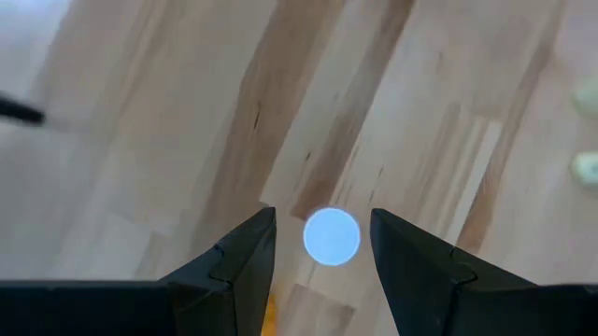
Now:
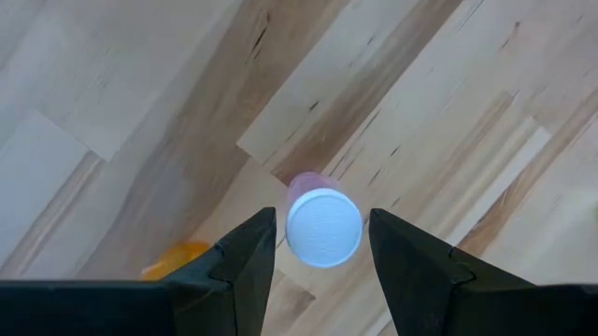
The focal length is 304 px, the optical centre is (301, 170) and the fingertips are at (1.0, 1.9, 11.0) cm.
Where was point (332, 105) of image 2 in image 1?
[322, 151]
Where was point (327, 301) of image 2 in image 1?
[365, 309]
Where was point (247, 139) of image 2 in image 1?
[266, 195]
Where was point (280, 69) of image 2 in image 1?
[277, 137]
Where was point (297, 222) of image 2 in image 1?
[312, 235]
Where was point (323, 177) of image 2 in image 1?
[330, 207]
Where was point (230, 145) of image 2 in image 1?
[254, 202]
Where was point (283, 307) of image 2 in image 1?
[330, 325]
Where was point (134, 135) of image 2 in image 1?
[183, 212]
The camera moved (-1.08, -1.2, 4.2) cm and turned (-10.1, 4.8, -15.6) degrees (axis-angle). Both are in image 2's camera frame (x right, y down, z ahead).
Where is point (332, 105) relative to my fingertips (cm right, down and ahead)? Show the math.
Same point in image 1: (322, 151)
Lens distortion: small
With the camera's turn undone = (322, 151) rotated by (10.1, -4.8, 15.6) degrees = (309, 100)
Disparity in x = 309 − 332 = -23 px
Pixels from centre = 309 − 301 = 8 px
Depth = (focal length × move right − pixels from centre × move ahead) / disparity = (304 × (-1.08) − 8 × 4.2) / (-23) = (-328.32 − 33.6) / (-23) = -361.92 / (-23) = 15.7 cm
Right of the camera = (x − centre x) × depth / focal length = (332 − 301) × 15.7 / 304 = 1.6 cm
Down from the camera = (y − centre y) × depth / focal length = (105 − 170) × 15.7 / 304 = -3.4 cm
From the fingertips = (right, down, depth) − fingertips = (1.6, -3.4, 15.7) − (1.0, 1.9, 11.0) = (0.6, -5.3, 4.7) cm
Between the fingers? no
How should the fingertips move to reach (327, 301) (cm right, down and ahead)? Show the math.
Same point in image 1: (365, 309)
Lens distortion: small
With the camera's turn undone = (365, 309) rotated by (10.1, -4.8, 15.6) degrees = (306, 256)
Disparity in y = 256 − 301 = -45 px
Pixels from centre = 256 − 170 = 86 px
Depth = (focal length × move down − pixels from centre × move ahead) / disparity = (304 × (-1.2) − 86 × 4.2) / (-45) = (-364.8 − 361.2) / (-45) = -726 / (-45) = 16.1 cm
Right of the camera = (x − centre x) × depth / focal length = (327 − 301) × 16.1 / 304 = 1.4 cm
Down from the camera = (y − centre y) × depth / focal length = (301 − 170) × 16.1 / 304 = 6.9 cm
From the fingertips = (right, down, depth) − fingertips = (1.4, 6.9, 16.1) − (1.0, 1.9, 11.0) = (0.4, 5.0, 5.1) cm
Between the fingers? no
